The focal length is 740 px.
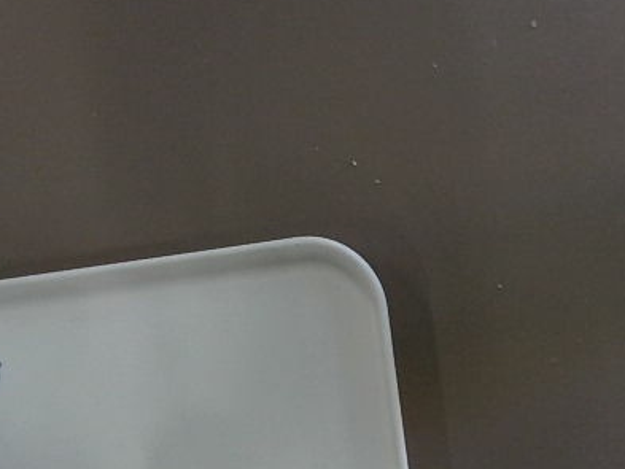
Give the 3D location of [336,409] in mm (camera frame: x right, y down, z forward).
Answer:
(11, 76, 321)

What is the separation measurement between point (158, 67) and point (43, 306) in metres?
0.124

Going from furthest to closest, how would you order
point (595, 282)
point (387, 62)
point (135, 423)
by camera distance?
point (135, 423) > point (387, 62) > point (595, 282)

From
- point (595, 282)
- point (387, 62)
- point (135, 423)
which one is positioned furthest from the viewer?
point (135, 423)

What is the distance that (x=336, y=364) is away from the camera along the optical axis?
0.321 m

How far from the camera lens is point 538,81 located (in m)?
0.303

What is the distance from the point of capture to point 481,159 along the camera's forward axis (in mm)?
309

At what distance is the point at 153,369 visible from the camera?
1.127 ft

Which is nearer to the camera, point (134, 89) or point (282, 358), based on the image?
point (282, 358)

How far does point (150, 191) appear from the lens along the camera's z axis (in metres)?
0.348

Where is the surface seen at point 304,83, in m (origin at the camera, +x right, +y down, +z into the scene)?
(-0.003, -0.067, 0.330)

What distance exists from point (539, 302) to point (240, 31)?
0.179 metres

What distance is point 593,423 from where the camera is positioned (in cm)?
29.4

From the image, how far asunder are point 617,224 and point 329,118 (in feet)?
0.431

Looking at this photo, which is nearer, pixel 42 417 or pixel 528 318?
pixel 528 318

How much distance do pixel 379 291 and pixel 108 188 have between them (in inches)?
5.41

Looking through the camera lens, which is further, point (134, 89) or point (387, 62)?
point (134, 89)

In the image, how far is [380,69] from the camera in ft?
1.054

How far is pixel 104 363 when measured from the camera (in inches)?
13.78

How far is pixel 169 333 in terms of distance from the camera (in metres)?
0.342

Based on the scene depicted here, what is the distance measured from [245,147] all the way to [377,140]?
0.060 metres

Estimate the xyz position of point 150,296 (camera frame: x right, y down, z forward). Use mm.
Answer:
(-74, 28, 345)

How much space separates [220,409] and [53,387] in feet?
0.271
